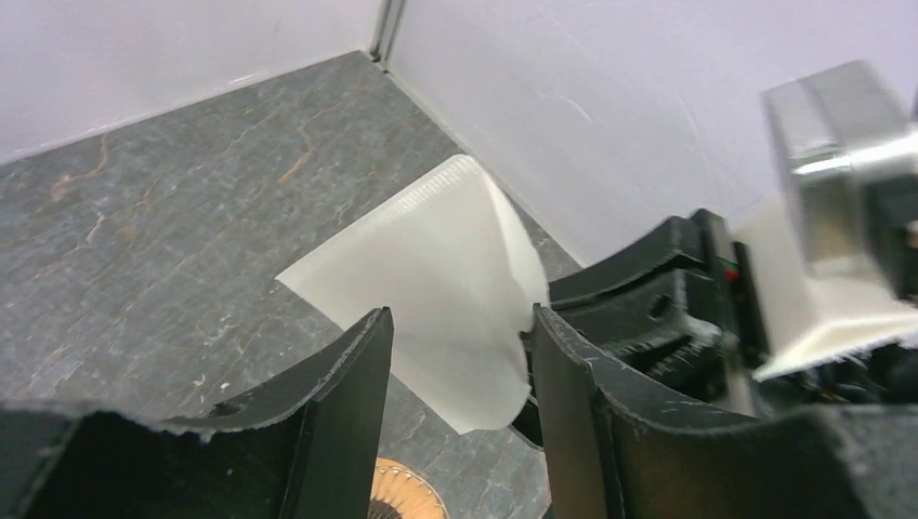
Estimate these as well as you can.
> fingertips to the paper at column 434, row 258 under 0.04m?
yes
